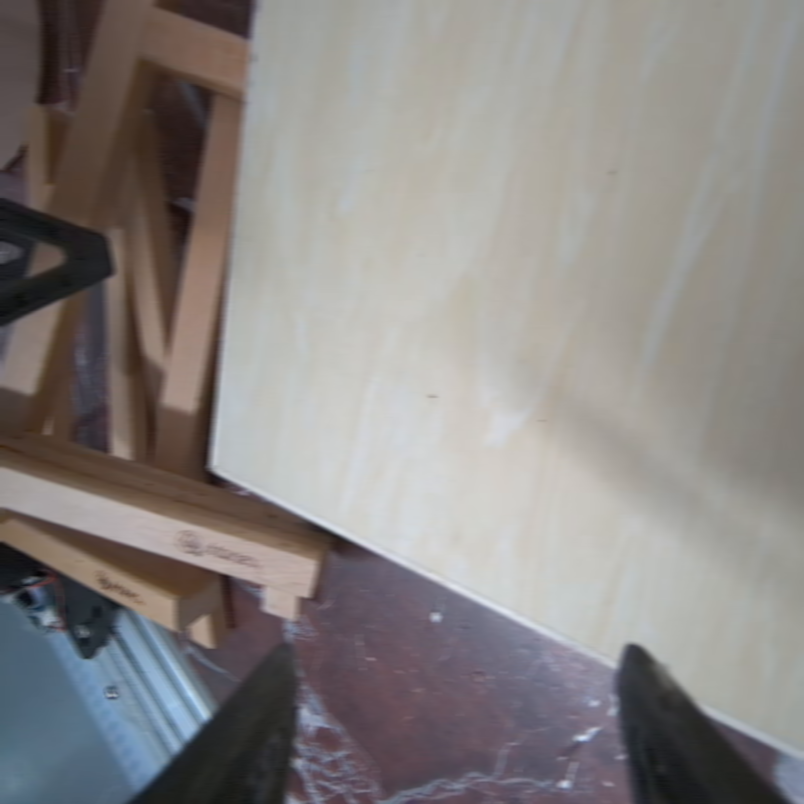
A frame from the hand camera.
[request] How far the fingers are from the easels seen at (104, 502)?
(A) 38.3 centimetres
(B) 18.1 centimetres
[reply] (B)
